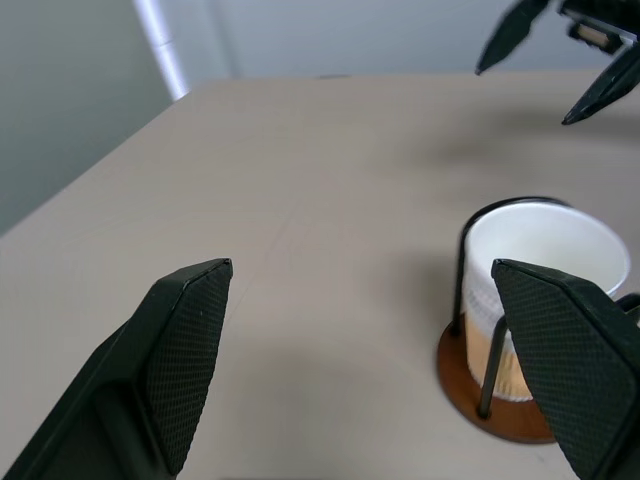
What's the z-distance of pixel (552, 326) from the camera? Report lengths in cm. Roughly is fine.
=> about 8 centimetres
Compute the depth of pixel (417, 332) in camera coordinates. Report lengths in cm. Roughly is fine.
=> about 32 centimetres
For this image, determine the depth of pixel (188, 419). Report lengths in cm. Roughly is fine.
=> about 7 centimetres
